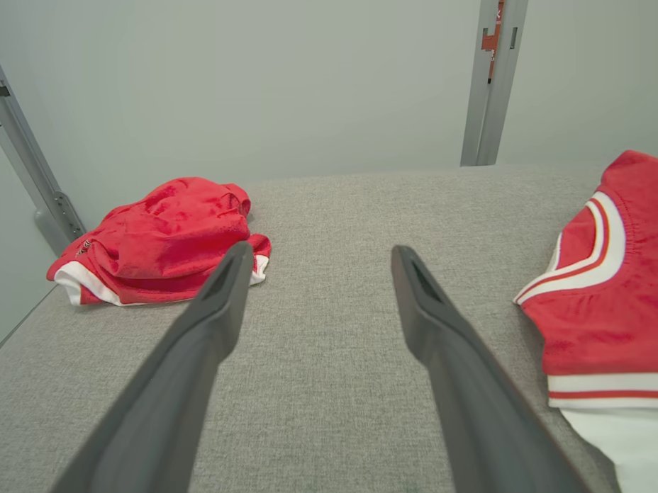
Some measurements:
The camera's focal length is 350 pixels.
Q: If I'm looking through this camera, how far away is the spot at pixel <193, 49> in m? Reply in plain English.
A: 0.626 metres or so.
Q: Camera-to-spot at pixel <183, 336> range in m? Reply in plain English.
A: Approximately 0.073 metres.
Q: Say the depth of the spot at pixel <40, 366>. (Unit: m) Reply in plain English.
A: Maybe 0.235 metres.
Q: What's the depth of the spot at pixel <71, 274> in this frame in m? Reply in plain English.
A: The depth is 0.262 metres.
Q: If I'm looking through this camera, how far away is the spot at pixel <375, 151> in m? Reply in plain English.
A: Roughly 0.737 metres from the viewpoint.
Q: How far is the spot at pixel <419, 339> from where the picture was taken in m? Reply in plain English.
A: The spot at pixel <419, 339> sits about 0.088 metres away.
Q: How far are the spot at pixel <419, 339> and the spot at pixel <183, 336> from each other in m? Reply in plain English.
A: About 0.056 metres.
